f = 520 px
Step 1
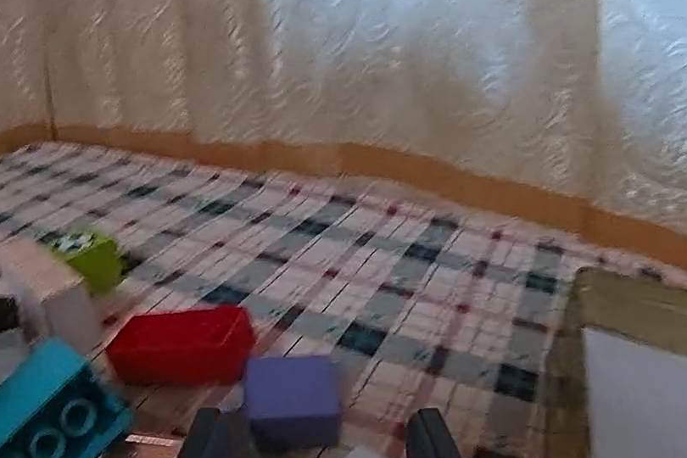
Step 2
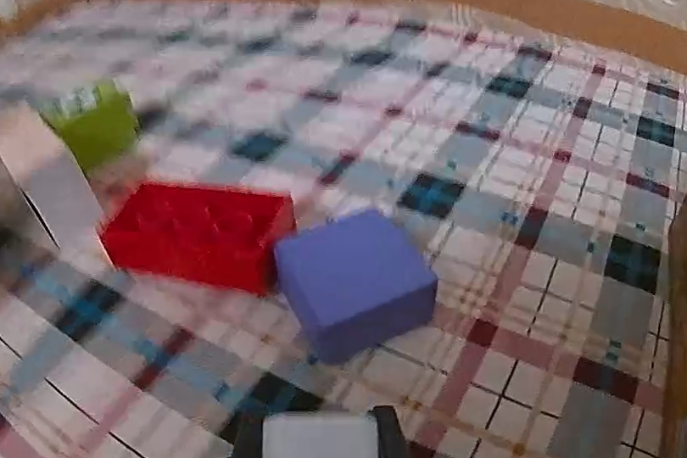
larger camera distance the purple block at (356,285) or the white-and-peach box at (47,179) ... the white-and-peach box
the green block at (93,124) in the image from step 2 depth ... 232 mm
